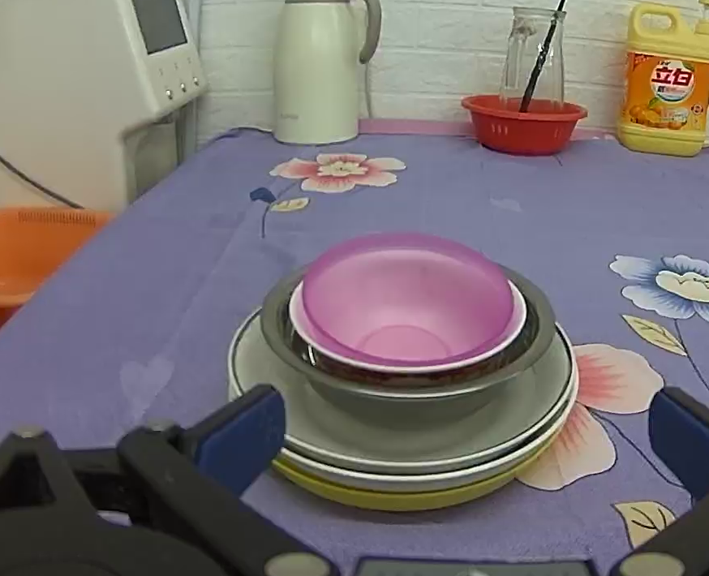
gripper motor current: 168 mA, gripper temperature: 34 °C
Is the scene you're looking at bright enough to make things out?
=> Yes, it's well lit.
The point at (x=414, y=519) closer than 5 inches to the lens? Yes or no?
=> no
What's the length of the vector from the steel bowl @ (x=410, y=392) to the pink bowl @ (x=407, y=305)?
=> about 3.3 inches
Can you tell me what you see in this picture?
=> I see a stack of bowls and plates on a flowered tablecloth between my gripper's fingers, with a jug, a glass bottle in a basket and a detergent bottle near a white brick wall.
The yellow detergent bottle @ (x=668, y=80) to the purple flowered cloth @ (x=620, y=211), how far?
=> about 13.9 inches
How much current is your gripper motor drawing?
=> 168 mA.
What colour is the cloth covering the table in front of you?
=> The tablecloth is purple-blue with a floral pattern.
